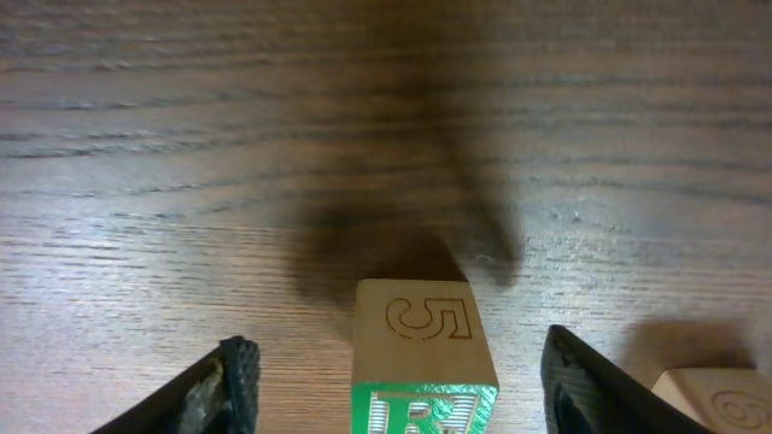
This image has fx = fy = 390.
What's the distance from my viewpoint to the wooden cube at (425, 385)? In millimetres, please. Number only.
78
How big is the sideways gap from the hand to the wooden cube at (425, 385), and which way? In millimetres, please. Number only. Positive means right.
9
